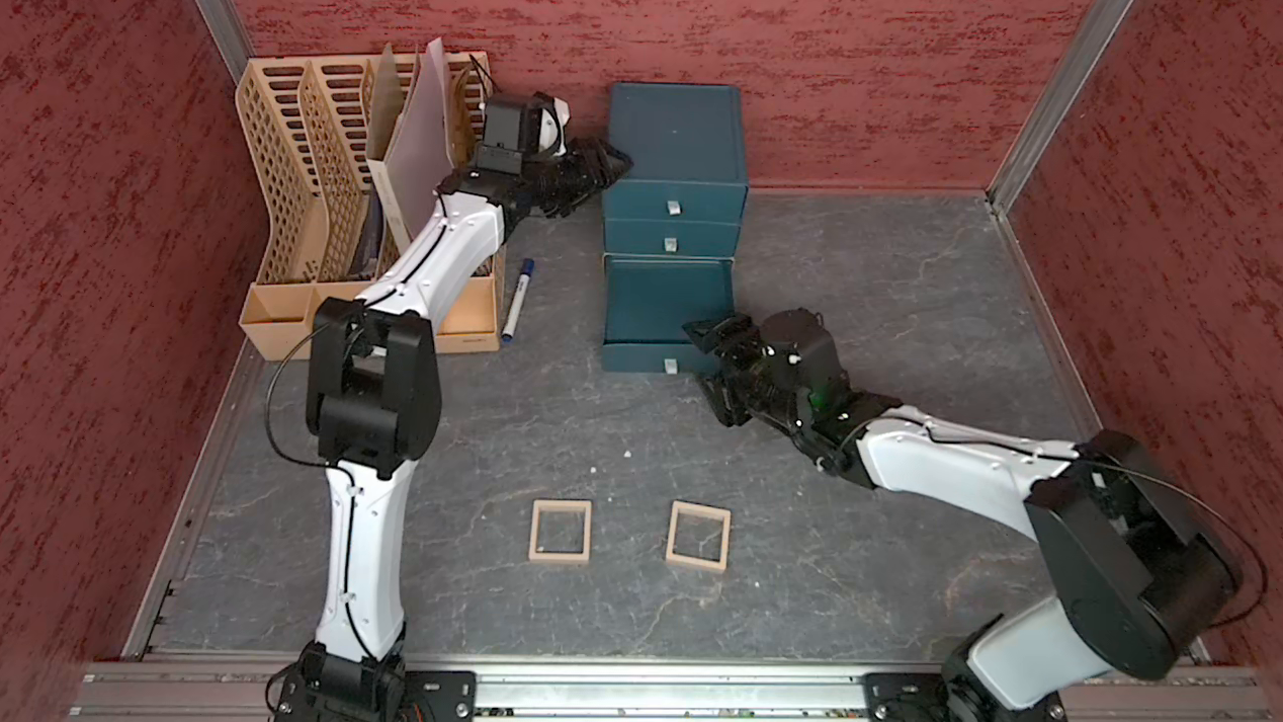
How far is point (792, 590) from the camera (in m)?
0.840
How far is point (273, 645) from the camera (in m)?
0.798
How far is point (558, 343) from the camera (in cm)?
105.0
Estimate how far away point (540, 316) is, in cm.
107.9
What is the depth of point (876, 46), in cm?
105.5
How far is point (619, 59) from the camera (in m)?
1.074
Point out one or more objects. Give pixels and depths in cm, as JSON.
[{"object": "teal top drawer", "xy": [716, 202], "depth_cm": 96.2}, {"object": "tan plastic file organizer", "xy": [307, 118], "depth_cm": 99.1}, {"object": "aluminium mounting rail", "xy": [533, 717], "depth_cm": 76.8}, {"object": "pink brooch box", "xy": [559, 530], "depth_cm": 88.0}, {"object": "teal drawer cabinet", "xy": [682, 192], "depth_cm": 96.3}, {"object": "brown cardboard divider", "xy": [382, 76], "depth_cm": 99.5}]
